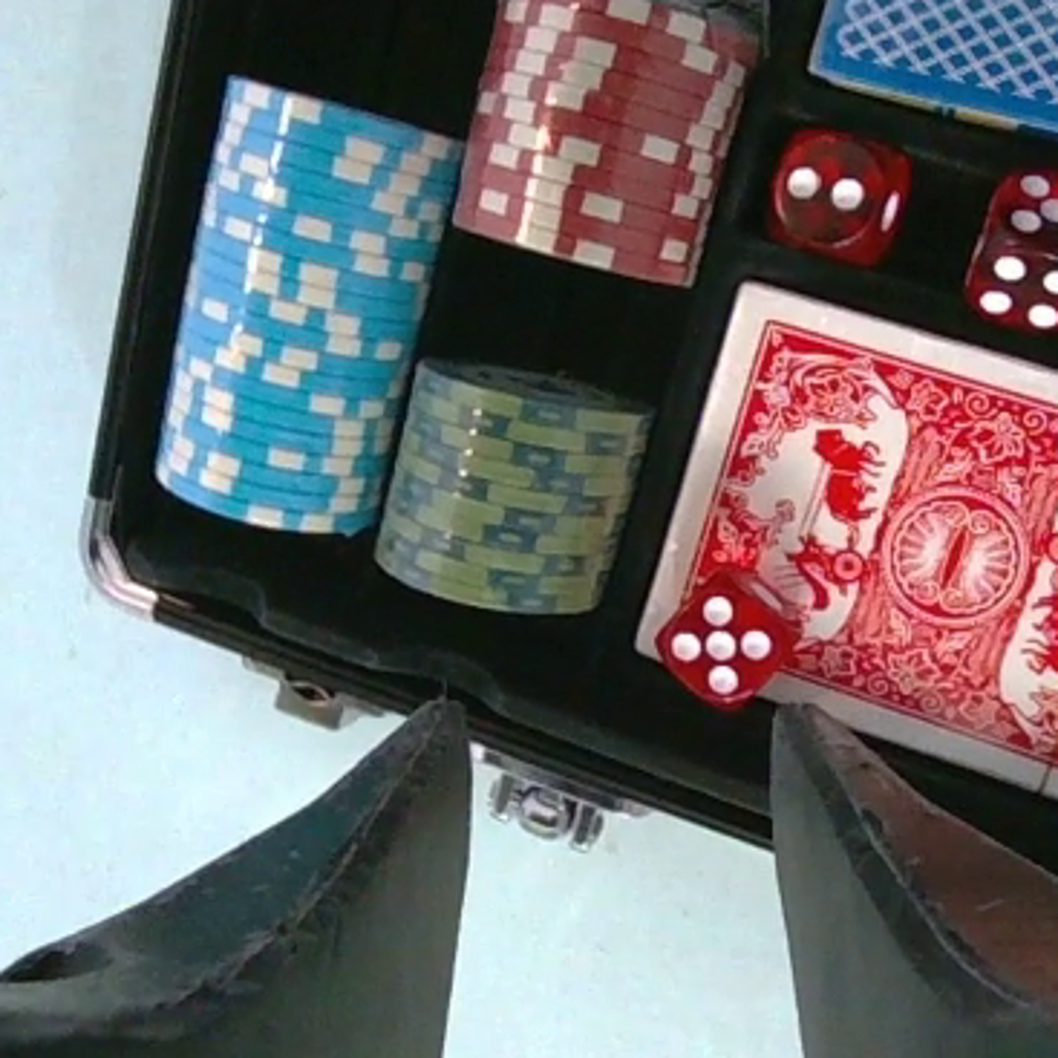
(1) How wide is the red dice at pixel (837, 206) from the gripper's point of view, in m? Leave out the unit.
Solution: 0.021
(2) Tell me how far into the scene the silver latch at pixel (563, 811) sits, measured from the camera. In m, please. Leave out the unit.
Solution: 0.213
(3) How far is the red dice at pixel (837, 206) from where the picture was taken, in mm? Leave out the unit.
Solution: 191
